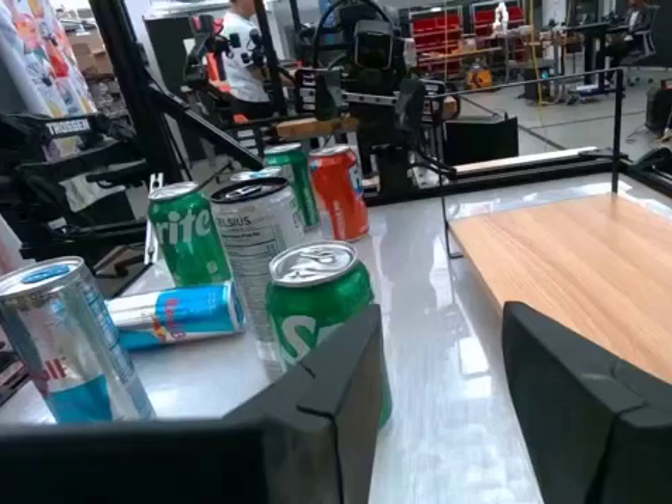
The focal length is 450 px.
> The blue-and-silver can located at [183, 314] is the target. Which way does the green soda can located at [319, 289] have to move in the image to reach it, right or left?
left
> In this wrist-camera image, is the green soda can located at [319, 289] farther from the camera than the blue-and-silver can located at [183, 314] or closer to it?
closer
